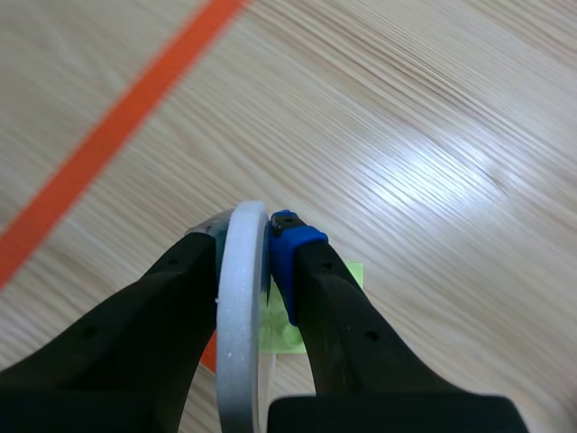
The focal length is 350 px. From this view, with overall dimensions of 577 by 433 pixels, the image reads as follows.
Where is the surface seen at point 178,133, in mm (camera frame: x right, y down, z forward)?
(-66, -46, 199)

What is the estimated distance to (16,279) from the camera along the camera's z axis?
0.183 meters

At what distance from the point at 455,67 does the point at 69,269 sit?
0.250 m

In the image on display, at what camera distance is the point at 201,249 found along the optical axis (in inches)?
3.81

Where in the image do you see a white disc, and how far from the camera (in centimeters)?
(242, 302), 7.1 centimeters

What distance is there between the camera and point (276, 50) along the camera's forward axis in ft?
0.689

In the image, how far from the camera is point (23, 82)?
0.655ft

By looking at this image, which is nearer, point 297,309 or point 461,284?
point 297,309

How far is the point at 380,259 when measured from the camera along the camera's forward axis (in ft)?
0.636

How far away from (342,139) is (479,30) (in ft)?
0.378

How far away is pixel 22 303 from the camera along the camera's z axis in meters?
0.181

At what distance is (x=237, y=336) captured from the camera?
0.069 metres

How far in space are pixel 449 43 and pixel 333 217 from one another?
132 millimetres

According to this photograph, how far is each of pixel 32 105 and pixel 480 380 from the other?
0.952ft

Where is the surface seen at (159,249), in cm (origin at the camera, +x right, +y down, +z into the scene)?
(-7.2, 1.9, 18.9)

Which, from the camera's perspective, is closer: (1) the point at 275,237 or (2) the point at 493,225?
(1) the point at 275,237

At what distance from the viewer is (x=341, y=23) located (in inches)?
8.45
